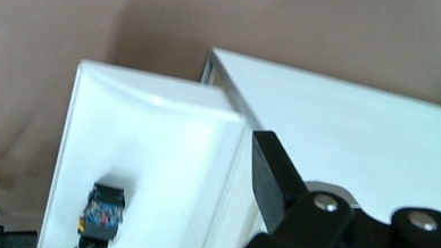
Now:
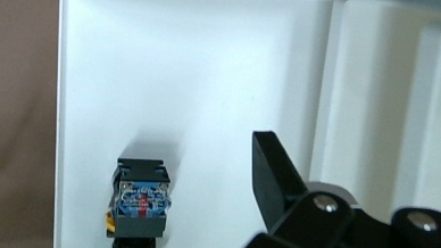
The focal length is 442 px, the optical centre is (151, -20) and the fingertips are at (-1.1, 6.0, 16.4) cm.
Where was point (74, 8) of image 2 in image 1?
[84, 83]
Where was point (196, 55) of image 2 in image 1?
[159, 127]
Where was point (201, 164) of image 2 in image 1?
[147, 198]
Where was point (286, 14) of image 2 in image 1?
[222, 119]
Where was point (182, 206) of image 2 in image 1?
[129, 223]
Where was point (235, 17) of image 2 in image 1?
[190, 109]
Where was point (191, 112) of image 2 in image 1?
[149, 162]
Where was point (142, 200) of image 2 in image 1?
[104, 216]
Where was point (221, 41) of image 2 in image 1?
[178, 122]
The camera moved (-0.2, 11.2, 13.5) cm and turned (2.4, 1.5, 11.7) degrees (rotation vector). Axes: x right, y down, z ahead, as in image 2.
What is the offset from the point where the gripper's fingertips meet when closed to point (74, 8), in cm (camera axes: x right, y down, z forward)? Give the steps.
In image 1: (84, 83)
Lens distortion: small
Without the rotation = (84, 83) rotated by (-2.4, -1.5, -11.7) degrees = (96, 116)
Disparity in y = 116 - 8 = 108 px
Pixels from centre = 116 - (-20) = 136 px
Depth = (focal length * move down - pixels from centre * move ahead) / disparity = (442 * 11.2 - 136 * 13.5) / 108 = (4950.4 - 1836) / 108 = 3114.4 / 108 = 28.8 cm
Right of the camera = (x - centre x) * depth / focal length = (74 - 151) * 28.8 / 442 = -5.0 cm
Down from the camera = (y - centre y) * depth / focal length = (8 - (-20)) * 28.8 / 442 = 1.8 cm
Offset = (right, down, depth) - fingertips = (-5.0, 1.8, 28.8) - (-1.1, 6.0, 16.4) = (-3.9, -4.2, 12.4) cm
Would the fingertips close on that exact spot? no
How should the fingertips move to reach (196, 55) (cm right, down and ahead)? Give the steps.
In image 1: (159, 127)
Lens distortion: small
Without the rotation = (159, 127) rotated by (-2.4, -1.5, -11.7) degrees = (179, 144)
Disparity in y = 144 - 55 = 89 px
Pixels from centre = 144 - (-20) = 164 px
Depth = (focal length * move down - pixels from centre * move ahead) / disparity = (442 * 11.2 - 164 * 13.5) / 89 = (4950.4 - 2214) / 89 = 2736.4 / 89 = 30.7 cm
Right of the camera = (x - centre x) * depth / focal length = (196 - 151) * 30.7 / 442 = 3.1 cm
Down from the camera = (y - centre y) * depth / focal length = (55 - (-20)) * 30.7 / 442 = 5.2 cm
Offset = (right, down, depth) - fingertips = (3.1, 5.2, 30.7) - (-1.1, 6.0, 16.4) = (4.2, -0.8, 14.3) cm
Would the fingertips close on that exact spot? no
